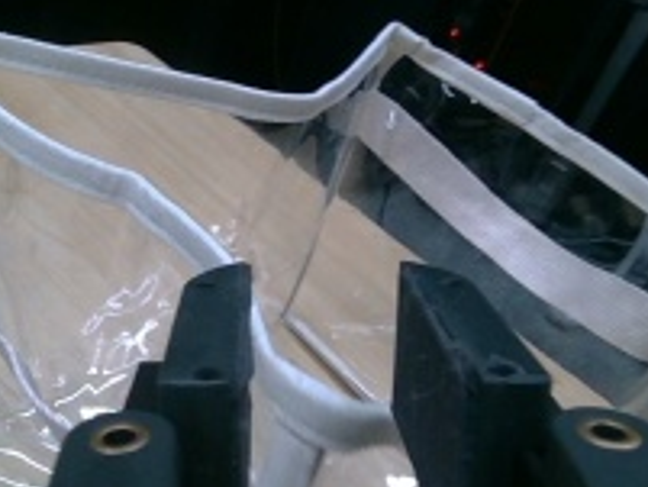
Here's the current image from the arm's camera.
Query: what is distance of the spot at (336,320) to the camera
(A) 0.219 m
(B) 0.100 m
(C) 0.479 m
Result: (C) 0.479 m
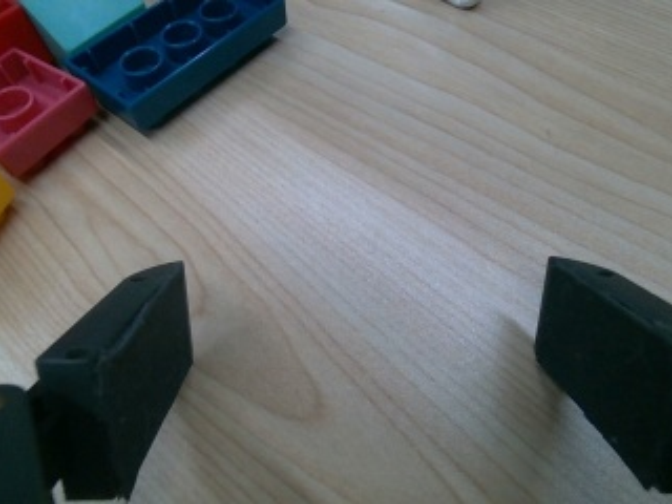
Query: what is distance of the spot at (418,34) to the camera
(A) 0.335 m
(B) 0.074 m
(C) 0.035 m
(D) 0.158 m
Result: (D) 0.158 m
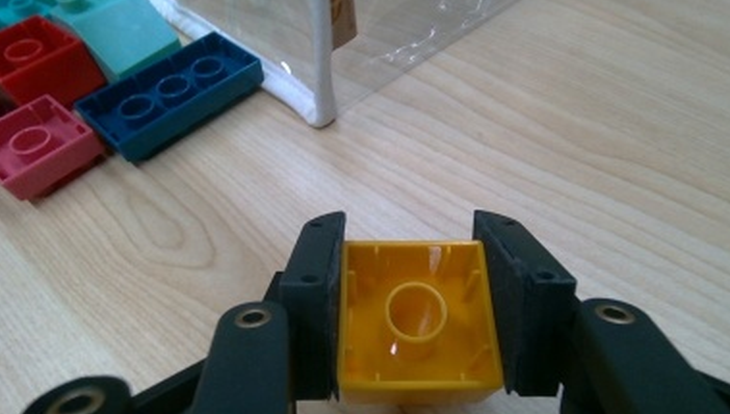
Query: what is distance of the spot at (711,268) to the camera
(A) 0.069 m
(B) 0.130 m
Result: (B) 0.130 m
